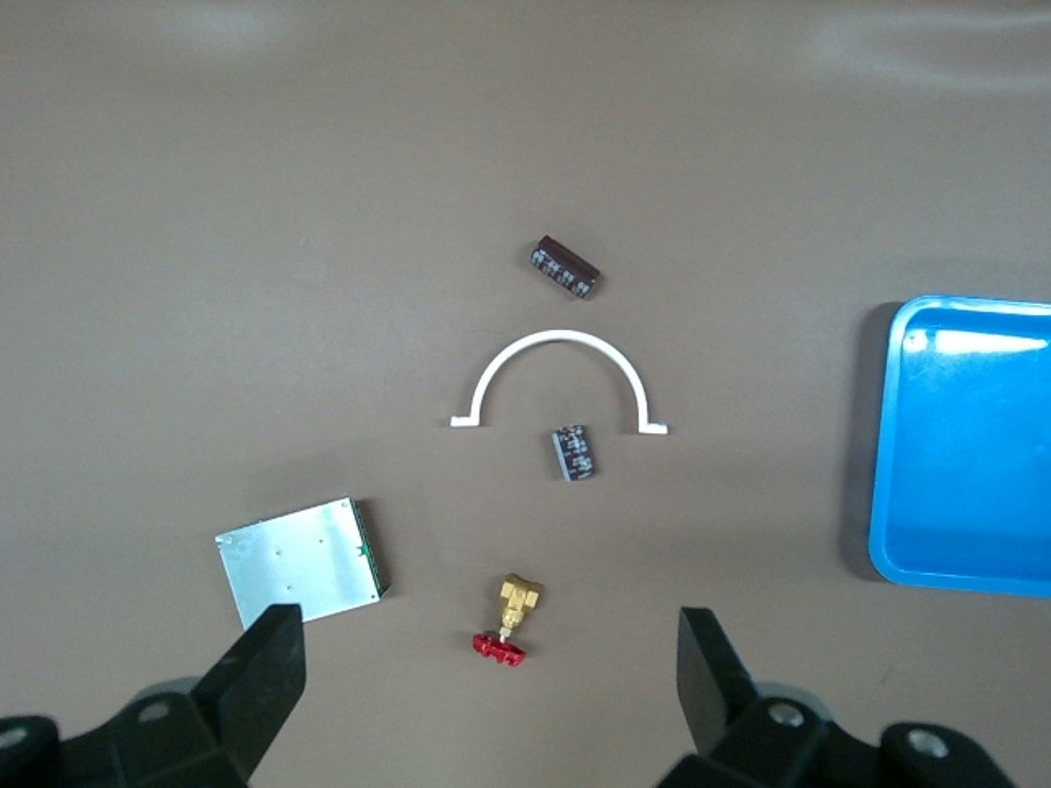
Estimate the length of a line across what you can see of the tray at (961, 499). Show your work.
Real size ≈ 26.0 cm
Edges: (958, 587), (982, 299)
Size in pixels = √((982 − 958)² + (587 − 299)²) = 289 px
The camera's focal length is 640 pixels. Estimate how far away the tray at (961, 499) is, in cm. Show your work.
Depth = focal length × real size / size in pixels = 640 × 26.0 / 289 = 57.6 cm
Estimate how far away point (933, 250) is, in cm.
59.4
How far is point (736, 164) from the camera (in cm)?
59.6
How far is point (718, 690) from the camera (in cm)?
11.6
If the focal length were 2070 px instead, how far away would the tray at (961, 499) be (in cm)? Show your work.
Depth = focal length × real size / size in pixels = 2070 × 26.0 / 289 = 186.2 cm
